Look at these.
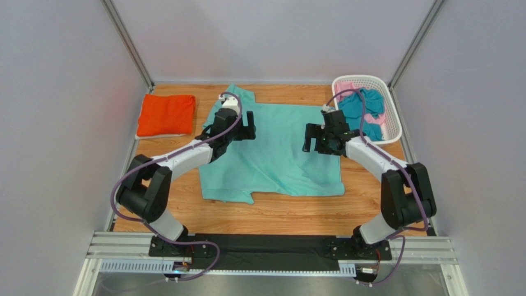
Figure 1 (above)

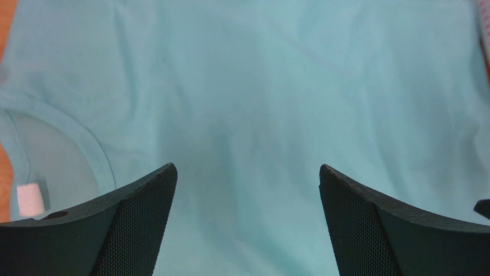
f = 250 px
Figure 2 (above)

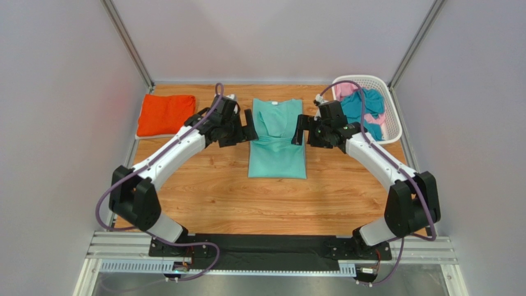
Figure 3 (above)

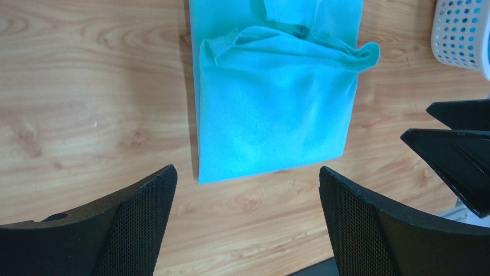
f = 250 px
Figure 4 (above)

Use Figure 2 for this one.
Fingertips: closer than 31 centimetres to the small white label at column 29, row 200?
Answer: yes
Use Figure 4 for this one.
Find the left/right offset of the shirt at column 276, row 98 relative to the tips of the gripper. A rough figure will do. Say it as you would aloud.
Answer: right by three centimetres
